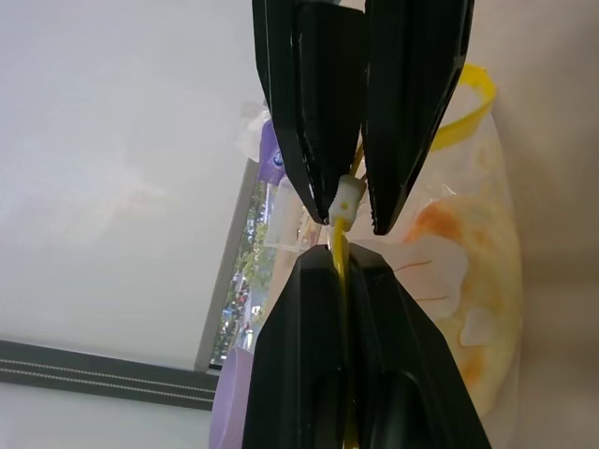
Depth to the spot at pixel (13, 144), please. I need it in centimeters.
64.3 centimeters

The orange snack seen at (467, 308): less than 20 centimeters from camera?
yes

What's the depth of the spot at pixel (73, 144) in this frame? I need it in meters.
0.672 meters

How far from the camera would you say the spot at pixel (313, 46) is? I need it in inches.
2.7 inches

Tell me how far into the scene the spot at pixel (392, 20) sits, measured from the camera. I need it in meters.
0.065 meters

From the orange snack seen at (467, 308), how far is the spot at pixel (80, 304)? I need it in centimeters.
71.9 centimeters

